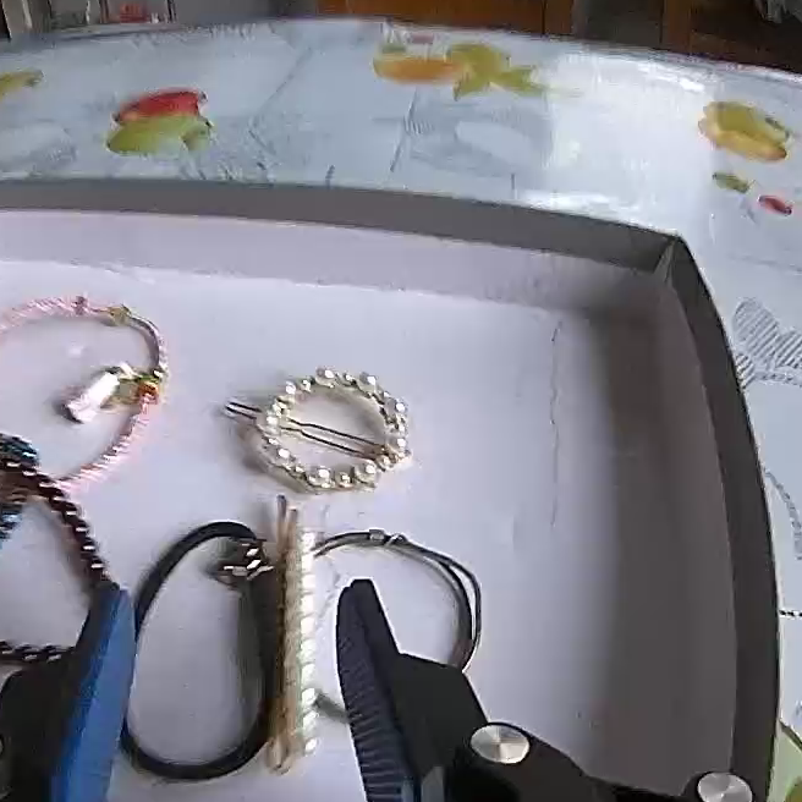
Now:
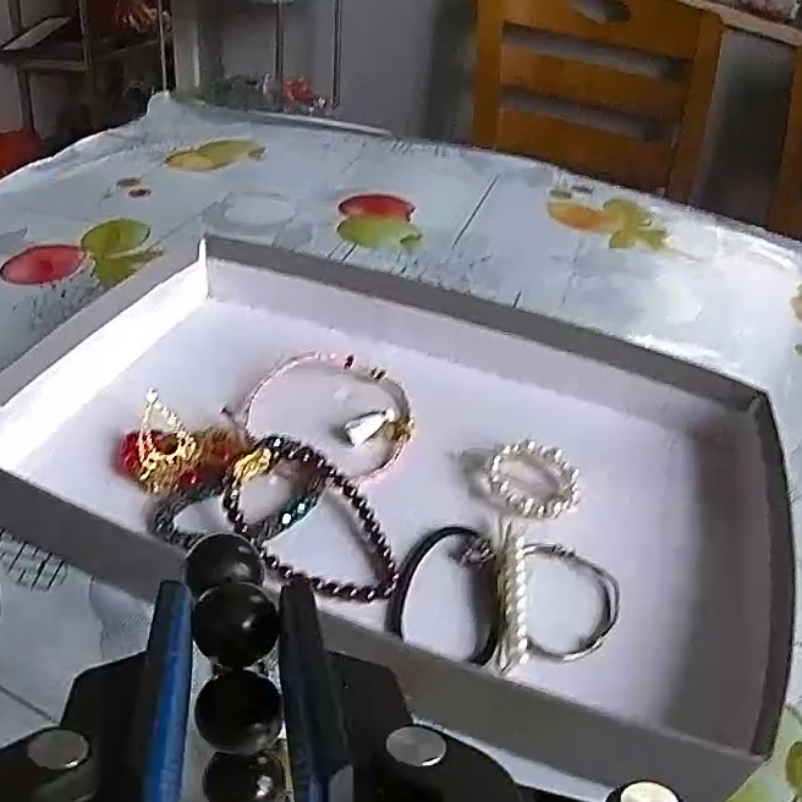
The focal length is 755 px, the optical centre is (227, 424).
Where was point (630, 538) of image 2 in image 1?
[506, 485]
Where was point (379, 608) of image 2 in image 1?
hidden
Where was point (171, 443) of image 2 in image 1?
out of view
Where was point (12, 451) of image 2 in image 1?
out of view
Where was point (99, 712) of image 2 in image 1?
on the gripper
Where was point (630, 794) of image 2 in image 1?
on the gripper
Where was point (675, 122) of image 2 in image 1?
out of view
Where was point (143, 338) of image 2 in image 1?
out of view
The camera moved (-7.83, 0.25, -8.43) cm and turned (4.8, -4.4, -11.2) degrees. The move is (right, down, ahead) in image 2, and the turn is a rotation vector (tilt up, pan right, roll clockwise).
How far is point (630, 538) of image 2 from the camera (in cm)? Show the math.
Match in image 1: (506, 485)
Lens distortion: too large to triangulate
Depth ≈ 25.5 cm
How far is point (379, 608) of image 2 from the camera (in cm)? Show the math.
Match in image 1: hidden, so can't triangulate
Depth ≈ 24.0 cm
